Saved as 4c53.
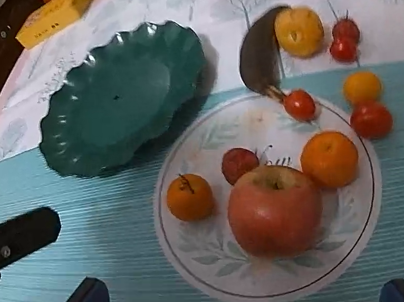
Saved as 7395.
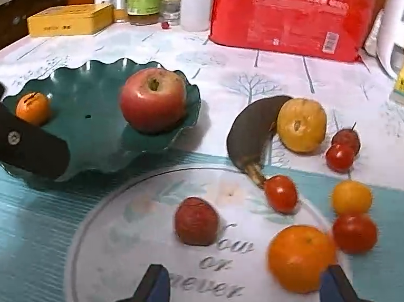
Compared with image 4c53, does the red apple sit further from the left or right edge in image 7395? right
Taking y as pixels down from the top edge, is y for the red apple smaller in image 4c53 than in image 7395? no
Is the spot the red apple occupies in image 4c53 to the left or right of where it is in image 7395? right
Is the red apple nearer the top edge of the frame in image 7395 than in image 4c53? yes
